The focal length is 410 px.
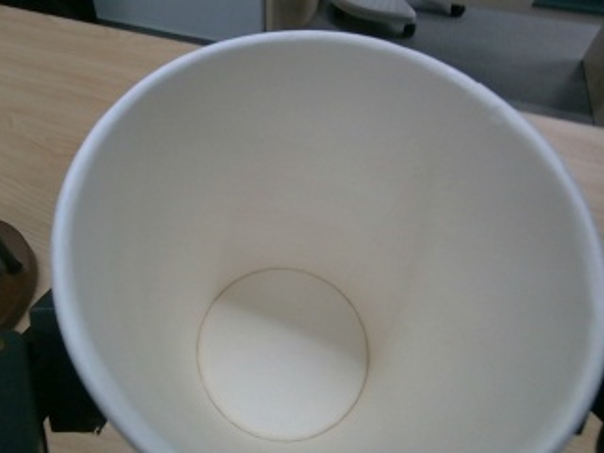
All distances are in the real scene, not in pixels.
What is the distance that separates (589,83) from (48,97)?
1.750 metres

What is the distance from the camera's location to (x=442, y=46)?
1.730 m

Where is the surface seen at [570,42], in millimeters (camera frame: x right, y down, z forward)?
(1103, -761, 1794)

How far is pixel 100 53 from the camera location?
0.401 metres

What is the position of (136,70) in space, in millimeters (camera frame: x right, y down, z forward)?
(-160, -151, 382)

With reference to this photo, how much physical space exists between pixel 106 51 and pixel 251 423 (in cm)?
41.5

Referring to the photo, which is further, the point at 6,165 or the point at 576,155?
the point at 576,155

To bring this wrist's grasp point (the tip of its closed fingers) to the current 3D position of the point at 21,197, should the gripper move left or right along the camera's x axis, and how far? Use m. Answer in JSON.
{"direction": "left", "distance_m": 0.191}

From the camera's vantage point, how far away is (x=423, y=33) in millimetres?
1804

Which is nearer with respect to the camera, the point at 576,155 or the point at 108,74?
the point at 576,155

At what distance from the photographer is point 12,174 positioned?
27.8cm

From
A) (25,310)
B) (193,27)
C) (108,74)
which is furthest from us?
(193,27)

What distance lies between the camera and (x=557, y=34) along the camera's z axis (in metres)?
1.845

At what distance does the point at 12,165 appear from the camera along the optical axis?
11.16 inches

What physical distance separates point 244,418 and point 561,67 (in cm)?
194.5

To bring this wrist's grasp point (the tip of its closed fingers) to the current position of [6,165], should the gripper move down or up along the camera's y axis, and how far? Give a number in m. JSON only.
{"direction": "up", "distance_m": 0.052}

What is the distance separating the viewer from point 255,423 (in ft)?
0.391

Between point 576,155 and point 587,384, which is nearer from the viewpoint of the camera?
point 587,384

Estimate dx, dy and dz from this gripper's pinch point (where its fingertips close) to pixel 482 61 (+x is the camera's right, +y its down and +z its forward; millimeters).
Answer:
(696, -648, 1543)

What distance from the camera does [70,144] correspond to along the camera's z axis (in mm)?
304

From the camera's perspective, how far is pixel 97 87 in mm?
358

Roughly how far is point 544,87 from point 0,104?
1699mm

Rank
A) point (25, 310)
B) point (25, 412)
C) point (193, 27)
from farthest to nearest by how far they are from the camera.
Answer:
1. point (193, 27)
2. point (25, 310)
3. point (25, 412)

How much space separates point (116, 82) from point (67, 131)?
8.0 cm

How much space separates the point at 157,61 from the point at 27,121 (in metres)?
0.138

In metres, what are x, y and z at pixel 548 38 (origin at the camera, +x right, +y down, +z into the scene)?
(1.027, -0.789, 1.814)

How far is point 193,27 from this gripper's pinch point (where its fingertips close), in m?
1.642
